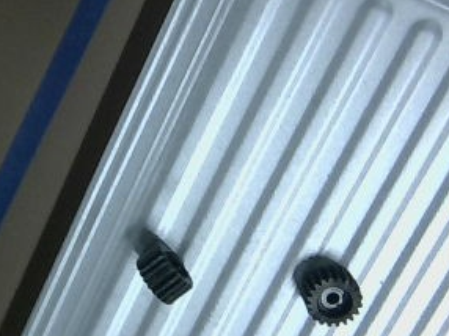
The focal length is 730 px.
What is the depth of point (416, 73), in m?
0.271
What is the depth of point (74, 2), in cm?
27.2
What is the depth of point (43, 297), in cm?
29.1
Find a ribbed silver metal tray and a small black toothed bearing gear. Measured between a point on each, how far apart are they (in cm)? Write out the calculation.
Ribbed silver metal tray: at (365, 94), depth ~ 27.4 cm
Small black toothed bearing gear: at (330, 292), depth ~ 28.7 cm
Difference in the image plane ~ 7.8 cm
Depth difference = 28.7 - 27.4 = 1.3 cm
Total distance = sqrt(difference in the image plane**2 + depth difference**2) = sqrt(7.8**2 + 1.3**2) = 7.9 cm
